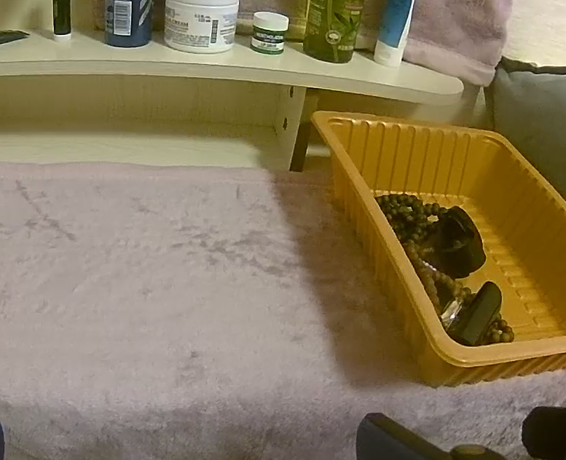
Between pixel (438,311) and the shelf near (194,64), the one closer to the camera is pixel (438,311).
Along the camera's viewing axis, pixel (468,385) is 330 millimetres out.
The z-distance from the camera to pixel (272,374) is 310 millimetres.
The camera is separated from pixel (330,314) by 359 millimetres.
The z-distance from the camera to pixel (53,448) is 269 millimetres.
